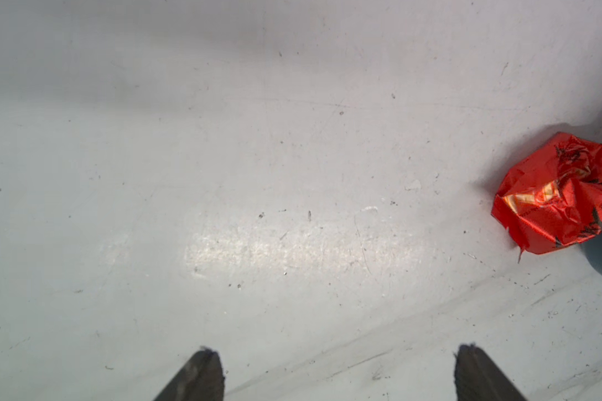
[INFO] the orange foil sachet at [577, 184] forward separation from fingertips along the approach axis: 11 cm
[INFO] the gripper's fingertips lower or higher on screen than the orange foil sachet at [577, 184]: lower
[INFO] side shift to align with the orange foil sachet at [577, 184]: 14 cm right
